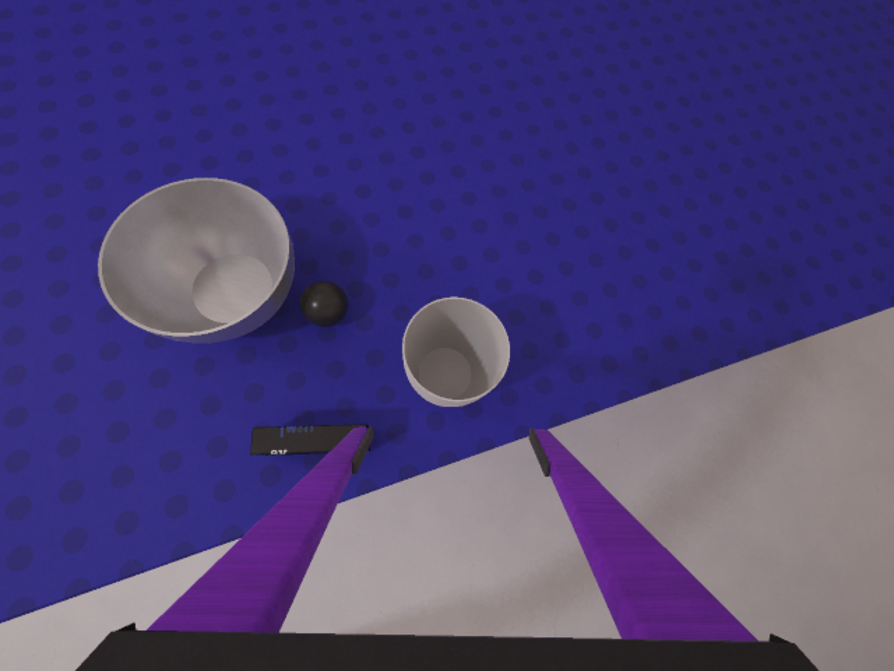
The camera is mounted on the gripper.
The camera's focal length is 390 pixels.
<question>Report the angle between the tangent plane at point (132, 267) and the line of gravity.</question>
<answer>16 degrees.</answer>
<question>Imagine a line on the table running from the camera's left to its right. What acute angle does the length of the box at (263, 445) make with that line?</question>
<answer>2 degrees.</answer>
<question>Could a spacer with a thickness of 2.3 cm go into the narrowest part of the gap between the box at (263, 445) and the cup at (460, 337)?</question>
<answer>Yep.</answer>
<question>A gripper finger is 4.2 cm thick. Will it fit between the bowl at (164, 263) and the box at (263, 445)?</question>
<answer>Yep.</answer>
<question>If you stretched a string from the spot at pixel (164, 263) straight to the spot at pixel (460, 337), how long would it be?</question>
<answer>26.2 cm.</answer>
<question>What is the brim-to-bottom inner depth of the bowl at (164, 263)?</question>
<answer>6.4 cm.</answer>
